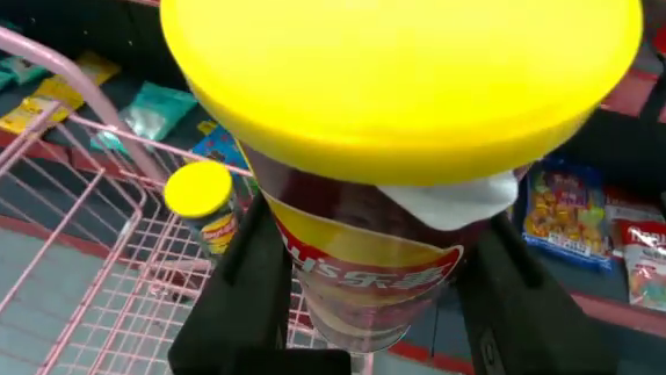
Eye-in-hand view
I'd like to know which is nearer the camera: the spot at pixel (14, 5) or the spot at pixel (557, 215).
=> the spot at pixel (557, 215)
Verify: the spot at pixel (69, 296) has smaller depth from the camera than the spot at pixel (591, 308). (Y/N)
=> N
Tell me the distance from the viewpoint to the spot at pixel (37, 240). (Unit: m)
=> approx. 1.238 meters
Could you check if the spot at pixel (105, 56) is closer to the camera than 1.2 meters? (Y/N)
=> Y
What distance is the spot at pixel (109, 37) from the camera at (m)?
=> approx. 0.883 meters
